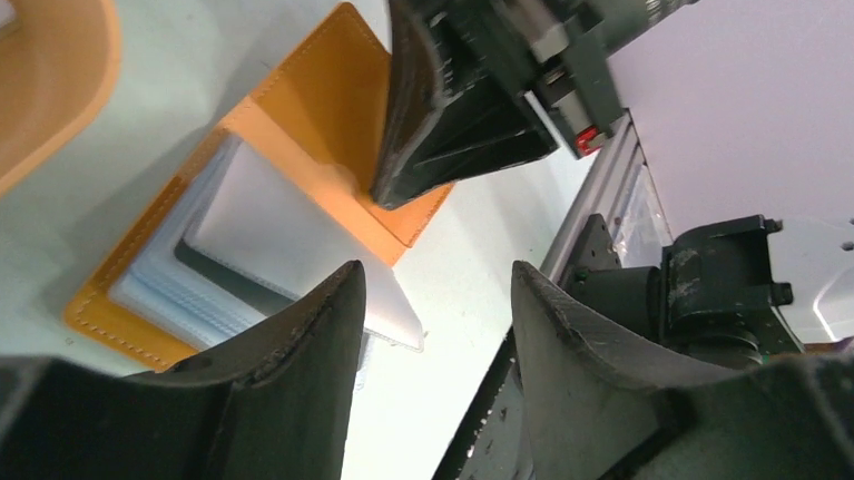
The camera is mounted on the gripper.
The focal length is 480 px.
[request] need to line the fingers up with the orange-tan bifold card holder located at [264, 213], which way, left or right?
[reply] left
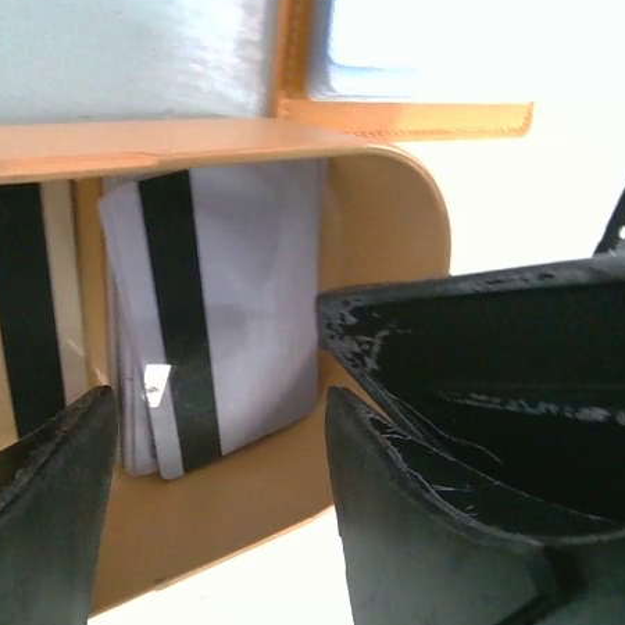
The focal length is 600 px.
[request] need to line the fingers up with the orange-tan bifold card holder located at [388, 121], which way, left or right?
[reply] right
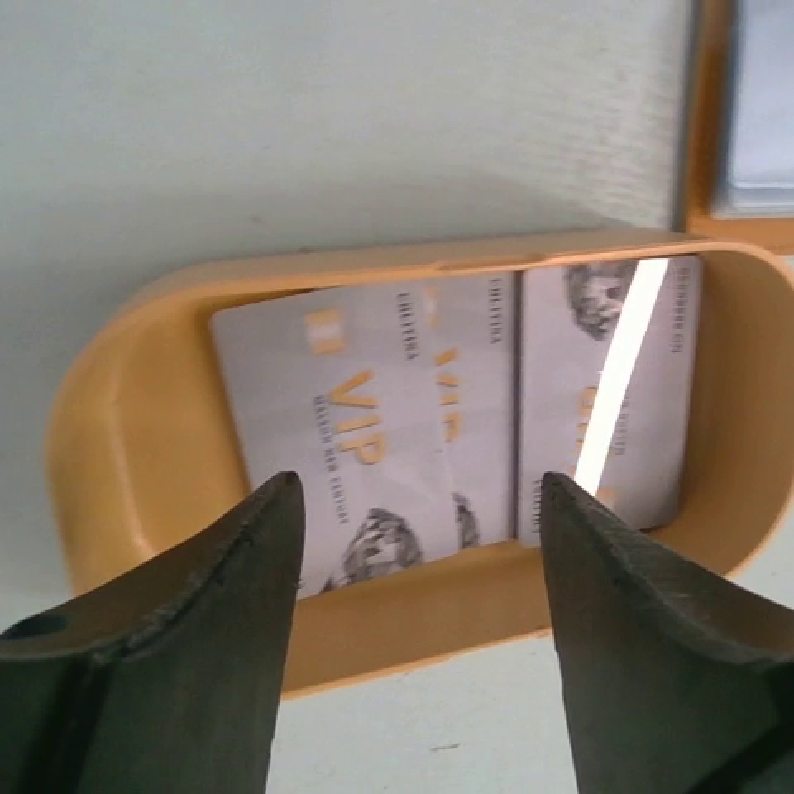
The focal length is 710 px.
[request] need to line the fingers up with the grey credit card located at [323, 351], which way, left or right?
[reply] left
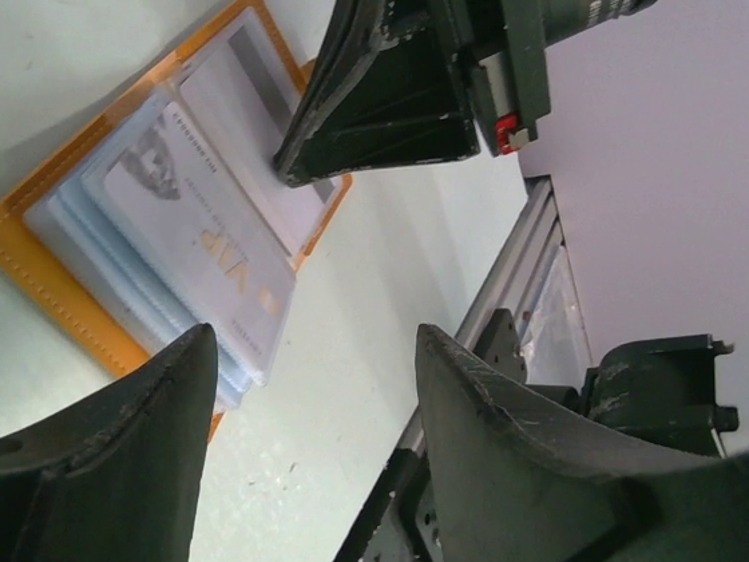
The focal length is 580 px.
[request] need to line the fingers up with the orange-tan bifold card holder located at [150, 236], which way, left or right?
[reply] left
